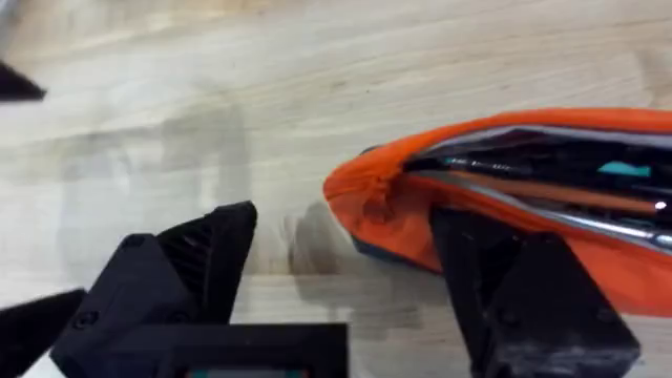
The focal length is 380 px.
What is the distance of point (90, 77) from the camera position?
1.280 ft

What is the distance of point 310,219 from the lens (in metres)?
0.297

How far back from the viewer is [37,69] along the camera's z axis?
0.417m

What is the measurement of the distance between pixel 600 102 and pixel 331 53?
193 mm

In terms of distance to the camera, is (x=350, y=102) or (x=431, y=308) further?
(x=350, y=102)

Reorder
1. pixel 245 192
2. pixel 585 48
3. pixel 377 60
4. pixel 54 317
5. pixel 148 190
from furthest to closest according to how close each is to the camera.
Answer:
pixel 148 190 → pixel 245 192 → pixel 377 60 → pixel 585 48 → pixel 54 317

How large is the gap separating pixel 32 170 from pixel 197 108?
0.687ft

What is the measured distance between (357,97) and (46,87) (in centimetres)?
34.7

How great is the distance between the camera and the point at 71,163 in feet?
1.258

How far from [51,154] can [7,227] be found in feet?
0.300

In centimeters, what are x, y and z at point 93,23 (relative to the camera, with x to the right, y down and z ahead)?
(-25.7, -16.6, 39.9)

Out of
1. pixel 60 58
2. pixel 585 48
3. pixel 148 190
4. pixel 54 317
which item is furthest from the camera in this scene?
pixel 60 58

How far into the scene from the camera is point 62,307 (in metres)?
0.184

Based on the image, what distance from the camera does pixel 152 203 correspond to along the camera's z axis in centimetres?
34.6

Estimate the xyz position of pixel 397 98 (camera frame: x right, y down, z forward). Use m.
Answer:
(0.042, -0.064, 0.288)

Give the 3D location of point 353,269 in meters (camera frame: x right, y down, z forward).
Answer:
(0.009, 0.063, 0.282)

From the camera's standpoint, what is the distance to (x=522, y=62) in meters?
0.263

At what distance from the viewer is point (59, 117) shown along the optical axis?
0.397m

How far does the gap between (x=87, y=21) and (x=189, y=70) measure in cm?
15.2

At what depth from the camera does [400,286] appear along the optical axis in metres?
0.270

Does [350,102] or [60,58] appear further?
[60,58]

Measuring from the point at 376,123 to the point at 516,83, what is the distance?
100 millimetres

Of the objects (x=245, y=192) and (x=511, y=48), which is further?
(x=245, y=192)
